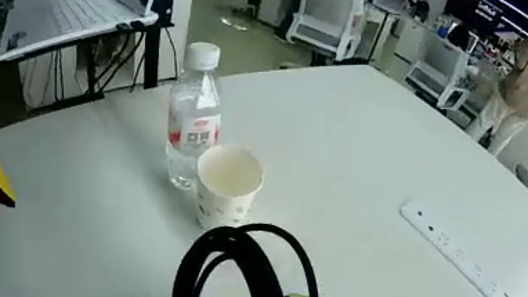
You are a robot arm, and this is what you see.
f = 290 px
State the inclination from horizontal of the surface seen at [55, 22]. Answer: 3 degrees
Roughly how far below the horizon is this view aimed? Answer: 37 degrees
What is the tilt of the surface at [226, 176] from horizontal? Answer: 9 degrees
